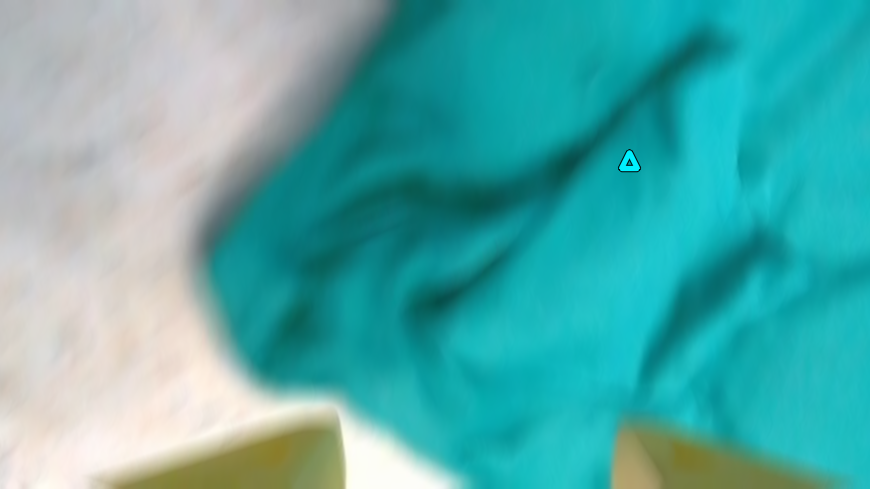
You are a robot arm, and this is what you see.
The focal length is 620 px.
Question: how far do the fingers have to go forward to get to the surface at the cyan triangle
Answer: Roughly 16.3cm

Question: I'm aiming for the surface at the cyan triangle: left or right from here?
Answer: Right

